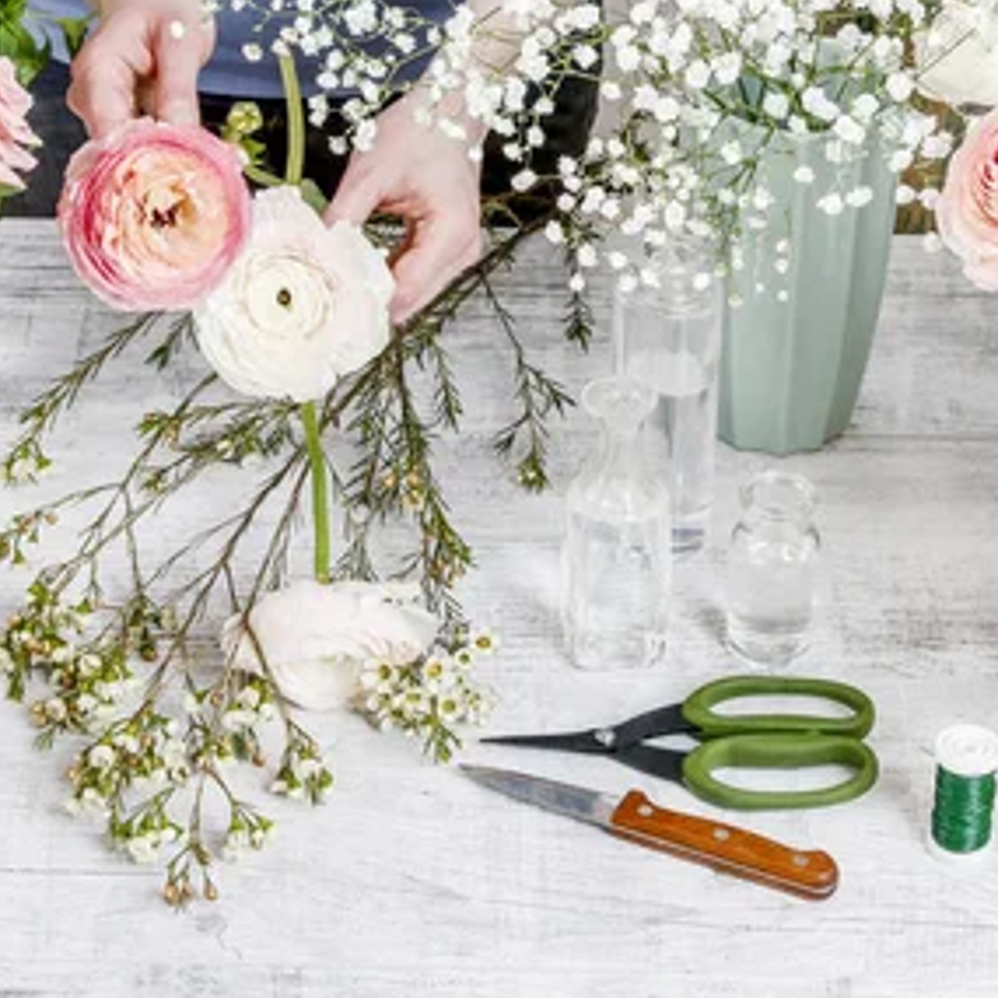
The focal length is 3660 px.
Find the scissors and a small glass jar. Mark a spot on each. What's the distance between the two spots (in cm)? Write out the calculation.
Scissors: pixel (740, 744), depth ≈ 162.6 cm
Small glass jar: pixel (772, 572), depth ≈ 169.8 cm
Difference across the image ≈ 7.5 cm
Depth difference = 169.8 - 162.6 = 7.2 cm
Distance = sqrt(difference across the image^2 + depth difference^2) = sqrt(7.5^2 + 7.2^2) = 10.4 cm
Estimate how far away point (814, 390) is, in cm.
183.3
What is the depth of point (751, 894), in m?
1.571
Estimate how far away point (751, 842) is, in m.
1.582
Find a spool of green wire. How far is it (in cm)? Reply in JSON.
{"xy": [964, 789], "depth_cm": 157.0}
